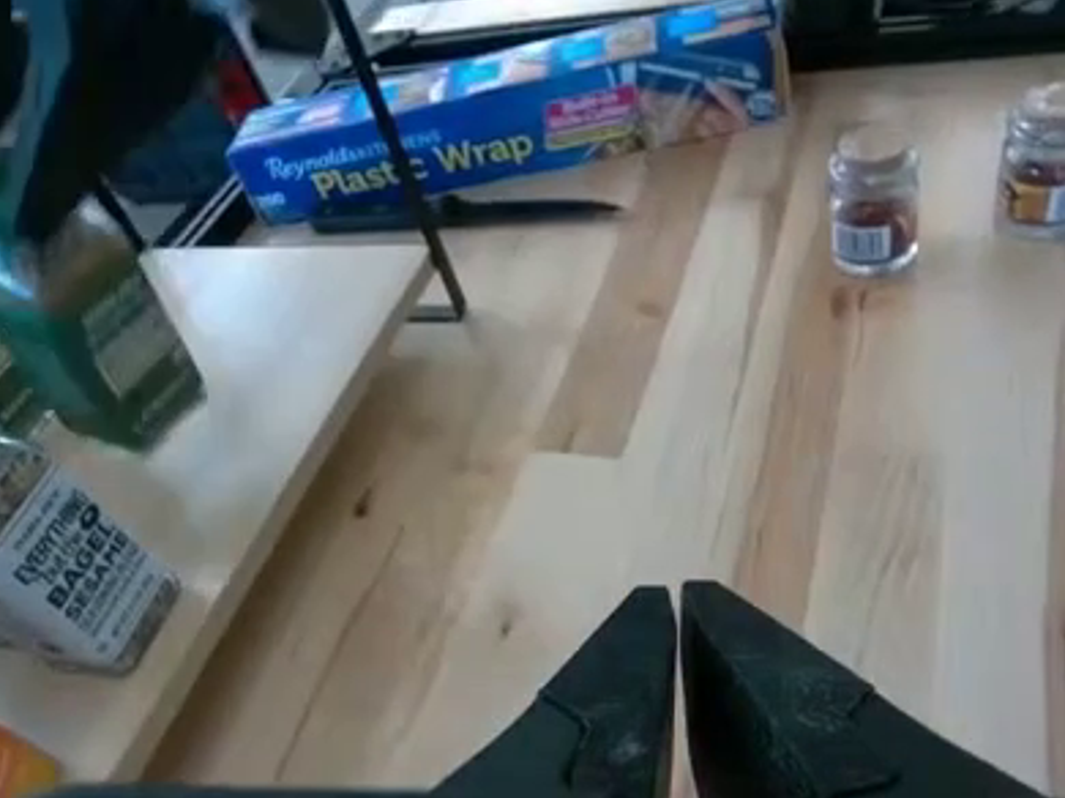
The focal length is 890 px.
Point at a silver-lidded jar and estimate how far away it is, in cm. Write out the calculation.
Position in the image: (1055, 124)
Edges: (1037, 235), (1062, 84)
Span in pixels = sqrt((1062 - 1037)^2 + (235 - 84)^2) = 153 px
Physical span ≈ 6.4 cm
Distance from the camera = focal length * physical span / span in pixels = 890 * 6.4 / 153 = 37.2 cm
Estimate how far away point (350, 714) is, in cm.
33.3
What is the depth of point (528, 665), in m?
0.33
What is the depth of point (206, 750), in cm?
33.7
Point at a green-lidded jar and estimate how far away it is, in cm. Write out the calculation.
Position in the image: (66, 296)
Edges: (8, 341), (133, 252)
Span in pixels = sqrt((133 - 8)^2 + (341 - 252)^2) = 153 px
Physical span ≈ 4.8 cm
Distance from the camera = focal length * physical span / span in pixels = 890 * 4.8 / 153 = 27.9 cm
